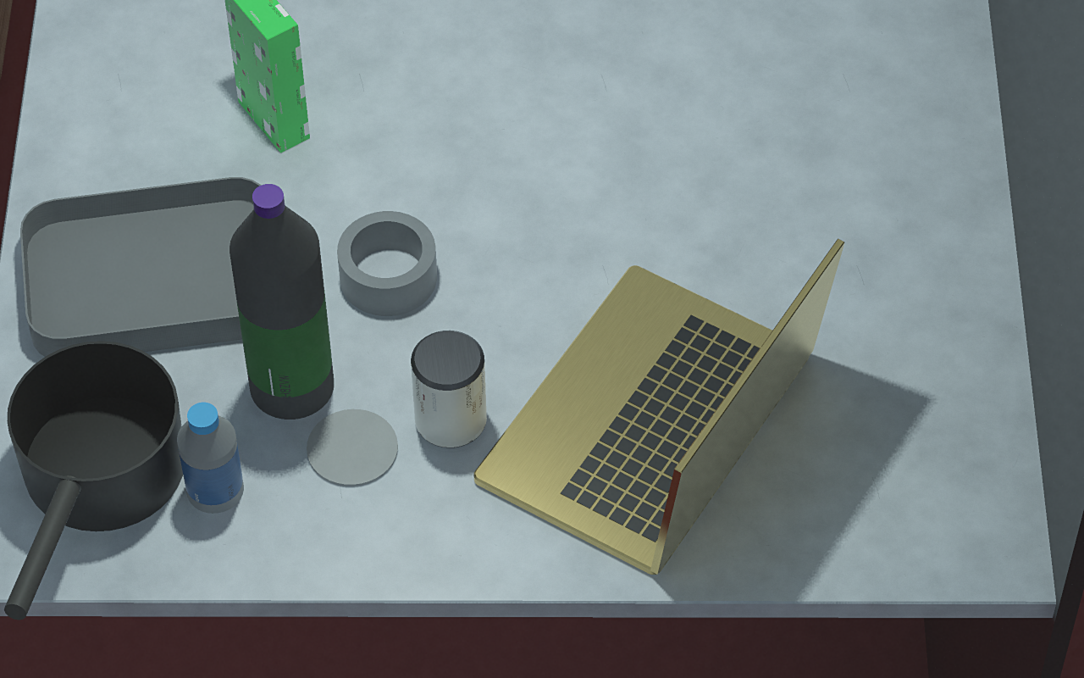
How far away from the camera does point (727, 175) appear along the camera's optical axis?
3249mm

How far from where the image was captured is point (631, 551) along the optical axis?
116.09 inches

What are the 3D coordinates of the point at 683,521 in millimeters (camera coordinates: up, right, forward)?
(-179, 139, 2919)

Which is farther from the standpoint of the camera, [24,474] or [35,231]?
[35,231]

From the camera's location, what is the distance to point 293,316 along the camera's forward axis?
2.922m

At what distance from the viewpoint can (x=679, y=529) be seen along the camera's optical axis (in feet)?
9.577

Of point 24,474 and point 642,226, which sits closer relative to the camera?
point 24,474

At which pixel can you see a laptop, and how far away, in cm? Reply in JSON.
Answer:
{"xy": [650, 413], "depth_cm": 304.7}

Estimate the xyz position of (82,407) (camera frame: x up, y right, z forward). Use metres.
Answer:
(-0.070, -0.474, 3.066)

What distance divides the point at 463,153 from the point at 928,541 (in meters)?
0.692

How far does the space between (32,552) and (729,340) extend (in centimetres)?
76.0

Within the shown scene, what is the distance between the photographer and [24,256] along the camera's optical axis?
3142mm

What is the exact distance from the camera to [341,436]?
3.042 metres

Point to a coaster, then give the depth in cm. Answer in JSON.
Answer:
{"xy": [352, 447], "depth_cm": 303.4}

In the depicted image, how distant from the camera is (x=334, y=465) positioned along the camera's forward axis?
3.021 meters

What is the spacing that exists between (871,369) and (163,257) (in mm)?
765

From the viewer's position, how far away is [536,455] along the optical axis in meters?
3.017

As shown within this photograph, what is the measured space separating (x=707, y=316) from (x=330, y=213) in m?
0.430

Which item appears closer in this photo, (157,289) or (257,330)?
(257,330)
